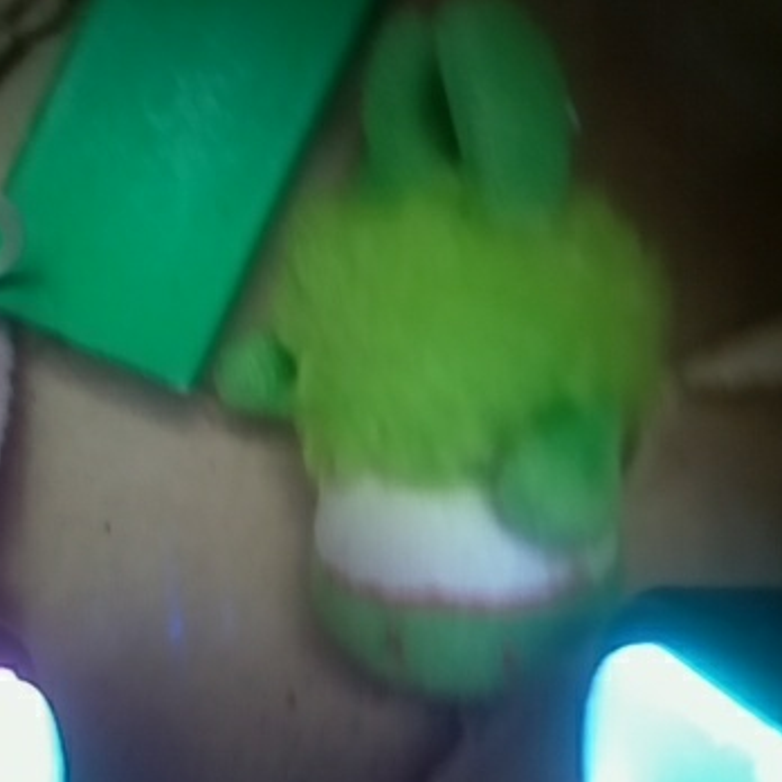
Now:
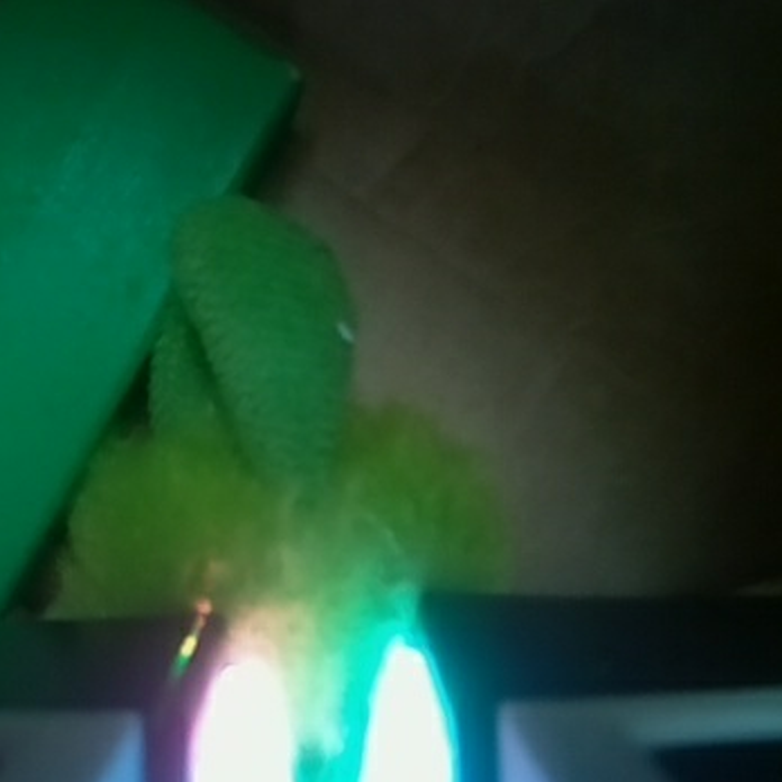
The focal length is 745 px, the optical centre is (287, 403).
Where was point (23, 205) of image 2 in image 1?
[191, 41]
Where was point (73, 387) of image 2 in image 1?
[238, 186]
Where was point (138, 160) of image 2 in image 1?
[279, 0]
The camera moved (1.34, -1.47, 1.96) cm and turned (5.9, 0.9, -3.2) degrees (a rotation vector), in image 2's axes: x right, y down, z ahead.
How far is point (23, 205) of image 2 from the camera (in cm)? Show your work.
Match in image 1: (191, 41)
Lens distortion: small
With the camera's turn undone = (191, 41) rotated by (-5.9, -0.9, 3.2) degrees = (201, 126)
Shift in x = 201 − 23 = 178 px
Pixels from centre = 201 − 287 = -86 px
Depth = (focal length × move right − pixels from centre × move ahead) / shift = (745 × 1.34 − (-86) × 1.96) / 178 = (998.3 − (-168.56)) / 178 = 1166.86 / 178 = 6.6 cm
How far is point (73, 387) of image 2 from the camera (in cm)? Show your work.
Match in image 1: (238, 186)
Lens distortion: small
With the camera's turn undone = (238, 186) rotated by (-5.9, -0.9, 3.2) degrees = (237, 264)
Shift in x = 237 − 73 = 164 px
Pixels from centre = 237 − 287 = -50 px
Depth = (focal length × move right − pixels from centre × move ahead) / shift = (745 × 1.34 − (-50) × 1.96) / 164 = (998.3 − (-98)) / 164 = 1096.3 / 164 = 6.7 cm
